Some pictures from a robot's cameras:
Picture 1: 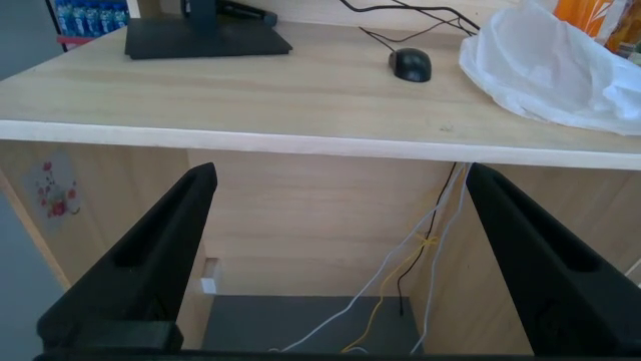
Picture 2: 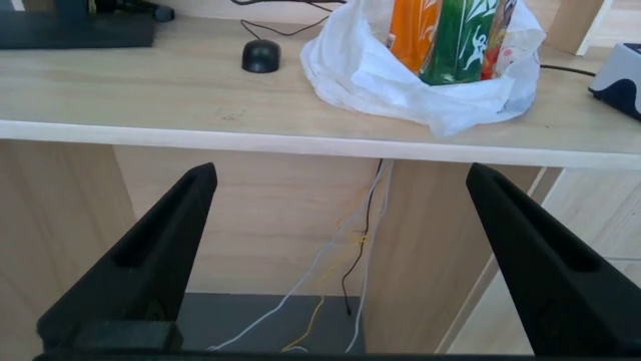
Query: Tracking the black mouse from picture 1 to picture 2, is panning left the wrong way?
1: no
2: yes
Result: 1
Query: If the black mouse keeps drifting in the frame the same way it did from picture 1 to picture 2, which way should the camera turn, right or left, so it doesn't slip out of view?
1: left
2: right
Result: 1
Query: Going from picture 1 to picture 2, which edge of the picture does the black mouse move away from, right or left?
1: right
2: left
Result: 1
